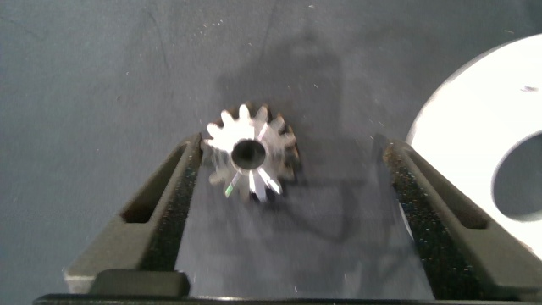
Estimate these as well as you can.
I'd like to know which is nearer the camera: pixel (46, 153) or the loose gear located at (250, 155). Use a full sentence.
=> Comparing pixel (46, 153) and the loose gear located at (250, 155), the smaller distance from the camera belongs to the loose gear located at (250, 155).
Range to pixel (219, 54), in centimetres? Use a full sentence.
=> The camera is separated from pixel (219, 54) by 13 centimetres.
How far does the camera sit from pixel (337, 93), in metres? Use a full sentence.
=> From where the picture was taken, pixel (337, 93) is about 0.14 metres away.
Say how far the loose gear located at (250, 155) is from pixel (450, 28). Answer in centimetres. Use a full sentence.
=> The direct distance between the loose gear located at (250, 155) and pixel (450, 28) works out to 11 centimetres.
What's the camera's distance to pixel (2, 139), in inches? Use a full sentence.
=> Pixel (2, 139) has a depth from the camera of 6 inches.
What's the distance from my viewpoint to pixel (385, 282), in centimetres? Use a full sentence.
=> In camera coordinates, pixel (385, 282) has a depth of 16 centimetres.
